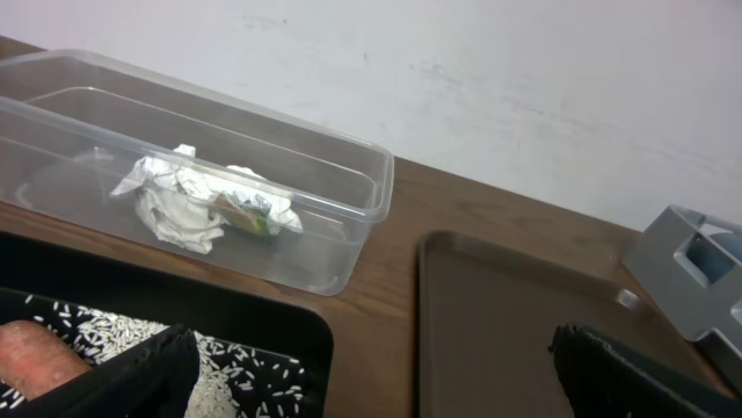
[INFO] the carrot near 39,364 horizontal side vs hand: left
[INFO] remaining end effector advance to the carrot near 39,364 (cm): 6.3
